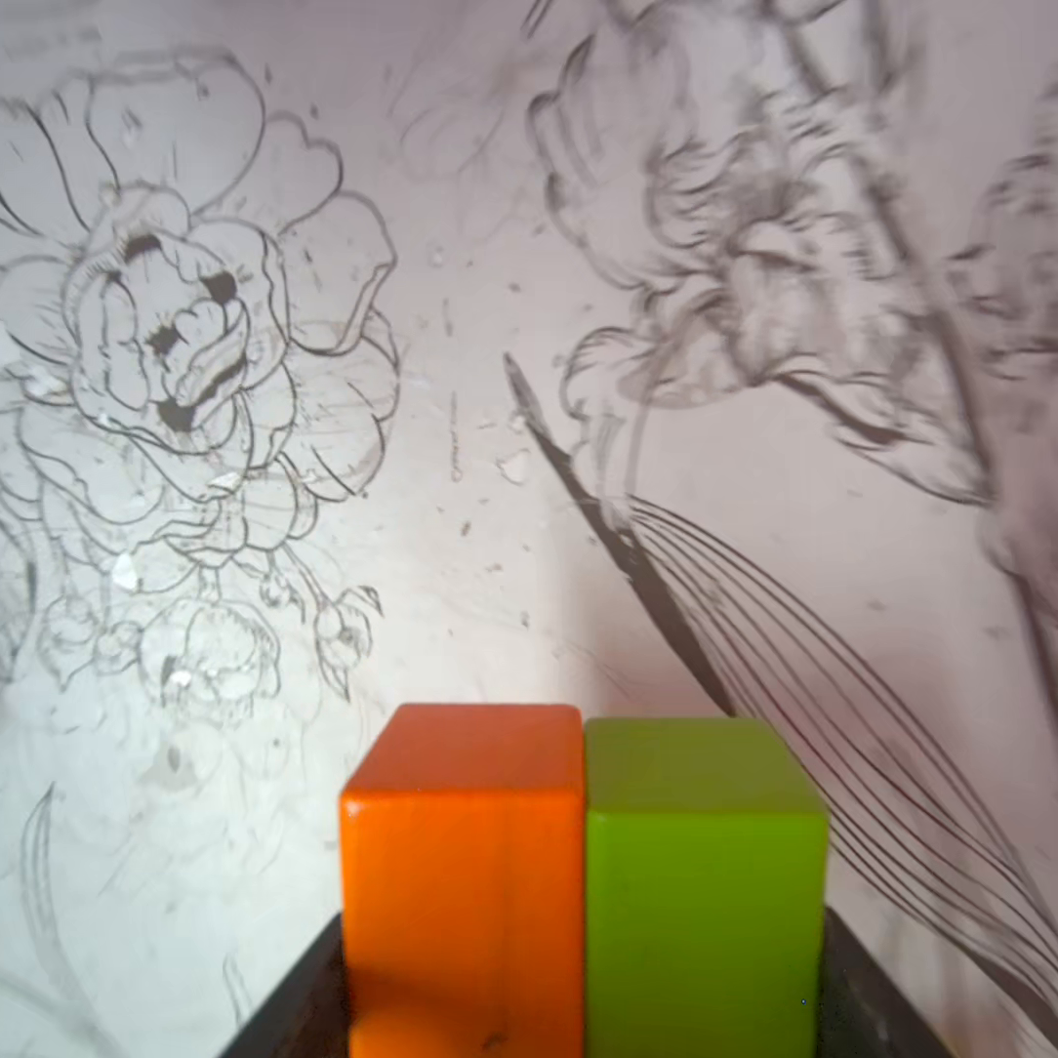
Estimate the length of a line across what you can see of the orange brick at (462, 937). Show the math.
True span ~ 3.0 cm
Endpoints: (344, 937), (584, 937)
Span in pixels = 584 - 344 = 240 px
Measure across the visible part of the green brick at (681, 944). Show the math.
True span ~ 2.8 cm
Endpoints: (587, 944), (820, 945)
Span in pixels = sqrt((820 - 587)**2 + (945 - 944)**2) = 233 px
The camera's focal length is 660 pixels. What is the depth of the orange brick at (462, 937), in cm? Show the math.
Distance from the camera = focal length * true span / span in pixels = 660 * 3.0 / 240 = 8.2 cm
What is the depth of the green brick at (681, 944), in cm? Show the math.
Distance from the camera = focal length * true span / span in pixels = 660 * 2.8 / 233 = 7.9 cm
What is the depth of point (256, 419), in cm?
15.0
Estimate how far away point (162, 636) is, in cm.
15.3
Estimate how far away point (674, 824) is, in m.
0.078
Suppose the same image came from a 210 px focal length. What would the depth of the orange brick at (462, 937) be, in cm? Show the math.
Distance from the camera = focal length * true span / span in pixels = 210 * 3.0 / 240 = 2.6 cm
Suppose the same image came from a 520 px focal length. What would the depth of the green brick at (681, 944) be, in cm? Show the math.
Distance from the camera = focal length * true span / span in pixels = 520 * 2.8 / 233 = 6.2 cm
